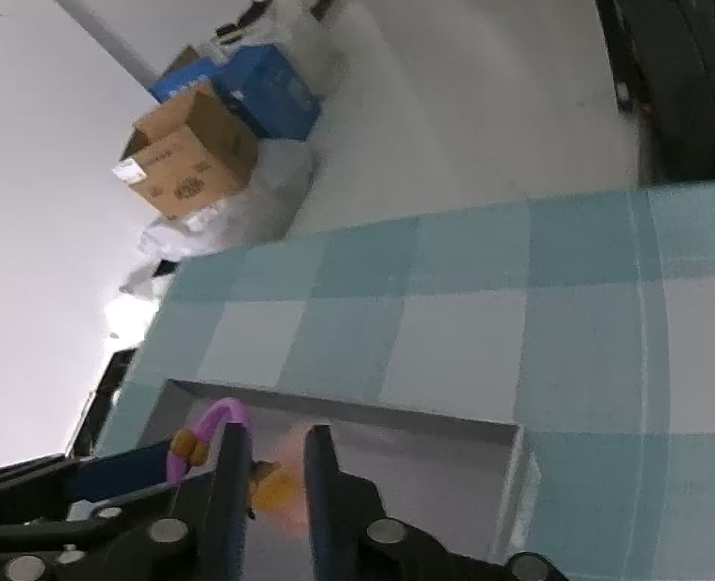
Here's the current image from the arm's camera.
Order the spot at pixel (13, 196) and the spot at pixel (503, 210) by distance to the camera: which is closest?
The spot at pixel (503, 210).
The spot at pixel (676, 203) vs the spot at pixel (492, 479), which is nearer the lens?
The spot at pixel (492, 479).
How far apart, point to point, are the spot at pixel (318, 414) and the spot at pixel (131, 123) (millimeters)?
1156 mm.
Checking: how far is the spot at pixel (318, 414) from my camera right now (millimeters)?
197 mm.
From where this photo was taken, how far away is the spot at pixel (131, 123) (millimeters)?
1075 mm.
